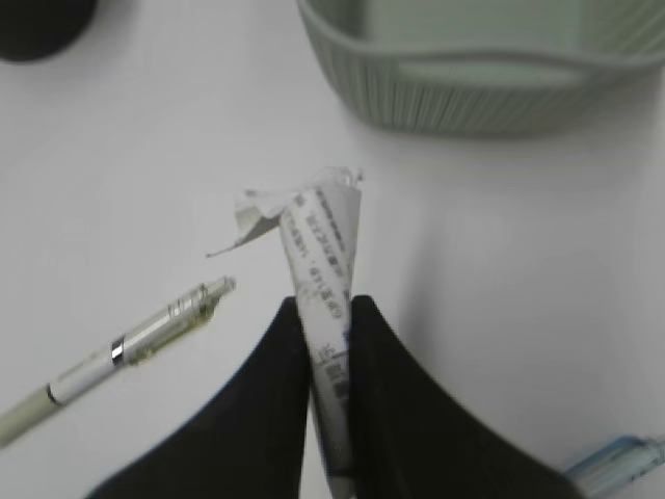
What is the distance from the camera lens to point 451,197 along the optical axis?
24.7 centimetres

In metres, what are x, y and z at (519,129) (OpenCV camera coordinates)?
(0.084, -0.046, 0.233)

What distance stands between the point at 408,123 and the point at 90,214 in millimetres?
161

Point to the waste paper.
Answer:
(324, 244)

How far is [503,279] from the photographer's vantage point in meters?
0.239

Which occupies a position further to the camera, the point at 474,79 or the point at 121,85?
the point at 121,85

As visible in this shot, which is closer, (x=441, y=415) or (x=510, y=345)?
(x=441, y=415)

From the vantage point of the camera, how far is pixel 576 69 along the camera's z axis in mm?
166

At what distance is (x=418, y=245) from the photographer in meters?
0.244

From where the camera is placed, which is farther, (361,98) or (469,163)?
(469,163)

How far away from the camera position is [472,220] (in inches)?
9.62

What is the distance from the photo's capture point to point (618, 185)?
243 mm

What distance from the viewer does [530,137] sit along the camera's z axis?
0.249 metres

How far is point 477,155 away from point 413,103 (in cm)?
6.2

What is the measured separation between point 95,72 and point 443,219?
193mm

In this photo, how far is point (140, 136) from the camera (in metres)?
0.259

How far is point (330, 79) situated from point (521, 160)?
0.102 metres

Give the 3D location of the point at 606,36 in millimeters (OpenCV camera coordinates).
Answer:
(122, -87, 231)

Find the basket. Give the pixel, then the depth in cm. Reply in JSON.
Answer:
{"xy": [468, 99], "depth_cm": 18.9}
